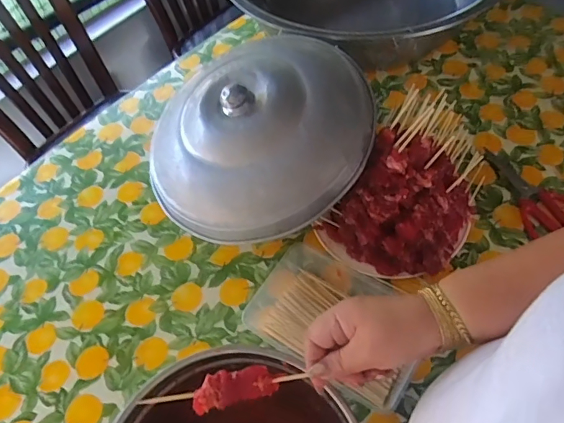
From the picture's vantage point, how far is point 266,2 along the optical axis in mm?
1093

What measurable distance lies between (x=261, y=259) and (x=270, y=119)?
23.2cm

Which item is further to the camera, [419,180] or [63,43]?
[63,43]

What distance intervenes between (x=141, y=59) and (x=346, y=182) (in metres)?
1.261

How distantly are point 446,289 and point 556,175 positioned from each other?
1.729 ft

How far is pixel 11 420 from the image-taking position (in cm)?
64.3

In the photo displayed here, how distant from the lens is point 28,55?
1.276 meters

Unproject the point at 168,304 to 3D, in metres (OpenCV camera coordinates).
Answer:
(-0.176, 0.144, 0.714)

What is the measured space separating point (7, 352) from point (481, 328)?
0.670 metres

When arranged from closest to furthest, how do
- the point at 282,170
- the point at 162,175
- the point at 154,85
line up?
the point at 282,170
the point at 162,175
the point at 154,85

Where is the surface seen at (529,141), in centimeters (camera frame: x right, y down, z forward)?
(45.4, -12.8, 82.9)

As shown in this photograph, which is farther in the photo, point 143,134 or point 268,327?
point 143,134

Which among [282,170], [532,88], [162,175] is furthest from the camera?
[532,88]

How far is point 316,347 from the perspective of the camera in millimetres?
421

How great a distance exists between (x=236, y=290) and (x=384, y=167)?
0.293 metres

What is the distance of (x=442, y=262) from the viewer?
680 millimetres

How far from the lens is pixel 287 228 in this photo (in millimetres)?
641

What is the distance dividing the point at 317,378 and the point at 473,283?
0.533 feet

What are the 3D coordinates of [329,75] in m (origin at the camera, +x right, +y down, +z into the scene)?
(0.072, -0.205, 0.691)

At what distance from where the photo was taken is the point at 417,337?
0.382 metres

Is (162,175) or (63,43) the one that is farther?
(63,43)

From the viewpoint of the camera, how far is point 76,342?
2.283 ft

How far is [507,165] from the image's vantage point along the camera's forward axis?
799 millimetres
